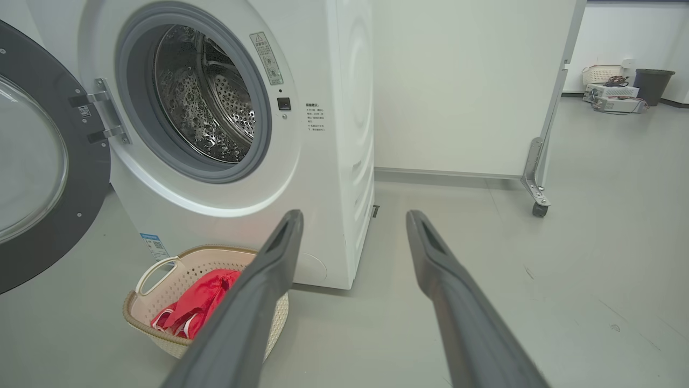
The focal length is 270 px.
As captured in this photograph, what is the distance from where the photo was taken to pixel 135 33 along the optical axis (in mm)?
468

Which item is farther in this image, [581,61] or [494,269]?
[581,61]

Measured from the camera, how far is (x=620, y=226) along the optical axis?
0.85 meters

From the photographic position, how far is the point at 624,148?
144.8 centimetres

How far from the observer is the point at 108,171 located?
1.859 ft

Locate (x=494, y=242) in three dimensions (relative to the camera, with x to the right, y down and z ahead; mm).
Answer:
(494, 99, 837)

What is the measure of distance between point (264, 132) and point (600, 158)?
1747mm

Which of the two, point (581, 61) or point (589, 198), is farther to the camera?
point (581, 61)

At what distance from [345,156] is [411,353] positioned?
0.44 metres

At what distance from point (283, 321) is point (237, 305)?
579 millimetres

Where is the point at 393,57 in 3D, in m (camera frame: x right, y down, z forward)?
(0.183, -0.550, 0.932)

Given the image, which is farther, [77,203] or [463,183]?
[463,183]

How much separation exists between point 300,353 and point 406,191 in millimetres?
814

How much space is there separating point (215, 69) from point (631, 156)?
2.05 m

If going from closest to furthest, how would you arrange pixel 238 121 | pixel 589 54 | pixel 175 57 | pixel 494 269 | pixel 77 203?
pixel 77 203, pixel 175 57, pixel 494 269, pixel 238 121, pixel 589 54

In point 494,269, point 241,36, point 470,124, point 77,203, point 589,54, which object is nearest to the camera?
point 241,36

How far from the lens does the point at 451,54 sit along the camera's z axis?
88.6 centimetres

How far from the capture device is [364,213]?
84.1 cm

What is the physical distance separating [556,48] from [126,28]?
115.6 centimetres

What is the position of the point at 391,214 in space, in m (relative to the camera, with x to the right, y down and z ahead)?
(0.190, 0.008, 1.020)

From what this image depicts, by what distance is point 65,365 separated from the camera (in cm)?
56.1

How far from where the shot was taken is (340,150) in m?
0.49

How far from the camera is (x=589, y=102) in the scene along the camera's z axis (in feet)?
8.31
